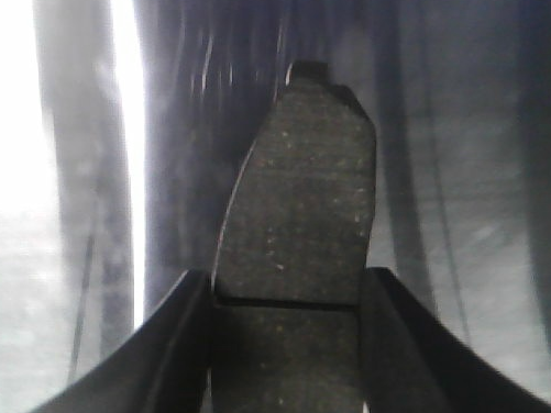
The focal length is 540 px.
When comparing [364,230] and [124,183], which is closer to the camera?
[364,230]

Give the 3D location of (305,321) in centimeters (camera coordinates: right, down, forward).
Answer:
(0.6, 2.5, 12.0)

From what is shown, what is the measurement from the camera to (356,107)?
0.123 meters

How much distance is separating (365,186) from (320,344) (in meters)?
0.036

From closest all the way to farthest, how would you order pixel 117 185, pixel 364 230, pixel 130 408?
pixel 130 408 → pixel 364 230 → pixel 117 185

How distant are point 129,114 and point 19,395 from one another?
96 mm

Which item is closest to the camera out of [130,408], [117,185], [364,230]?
[130,408]

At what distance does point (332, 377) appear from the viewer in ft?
0.398

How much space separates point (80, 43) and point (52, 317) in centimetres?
9.1

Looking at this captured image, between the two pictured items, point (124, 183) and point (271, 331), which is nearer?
point (271, 331)

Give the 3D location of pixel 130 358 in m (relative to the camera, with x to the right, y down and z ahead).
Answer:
(-0.022, 0.023, 0.084)

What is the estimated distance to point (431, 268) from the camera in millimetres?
185

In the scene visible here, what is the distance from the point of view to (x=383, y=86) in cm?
18.6

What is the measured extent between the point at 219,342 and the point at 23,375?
0.093 meters

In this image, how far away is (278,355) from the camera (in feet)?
0.396

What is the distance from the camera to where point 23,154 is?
0.593 ft

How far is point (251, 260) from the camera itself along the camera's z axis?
0.392ft

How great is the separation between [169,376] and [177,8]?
140mm

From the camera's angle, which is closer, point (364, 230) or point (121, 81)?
point (364, 230)

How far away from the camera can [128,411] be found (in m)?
0.070

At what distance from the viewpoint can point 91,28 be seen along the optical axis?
0.599ft

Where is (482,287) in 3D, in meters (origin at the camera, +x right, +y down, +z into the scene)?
(0.070, 0.027, 0.186)

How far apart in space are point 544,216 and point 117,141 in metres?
0.148
